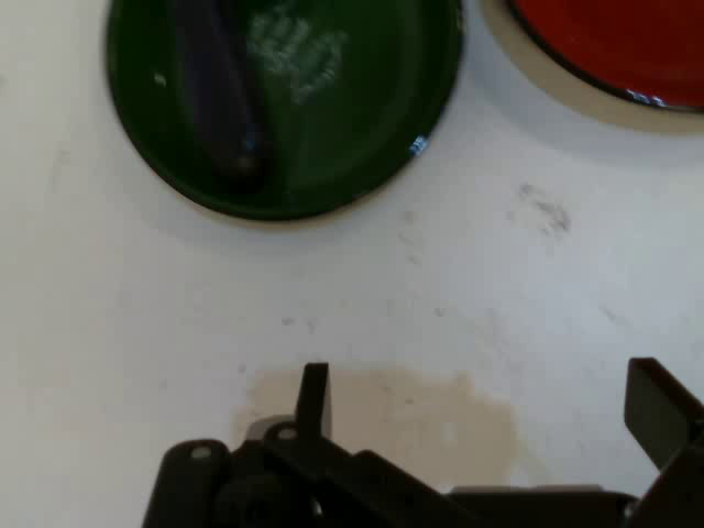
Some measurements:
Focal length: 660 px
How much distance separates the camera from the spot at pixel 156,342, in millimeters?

434

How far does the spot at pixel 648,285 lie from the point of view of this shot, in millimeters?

388

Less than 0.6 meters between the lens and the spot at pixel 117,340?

yes

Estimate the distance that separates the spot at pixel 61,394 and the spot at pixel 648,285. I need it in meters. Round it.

0.37

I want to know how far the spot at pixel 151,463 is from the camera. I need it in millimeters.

428

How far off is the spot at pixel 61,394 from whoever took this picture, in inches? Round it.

17

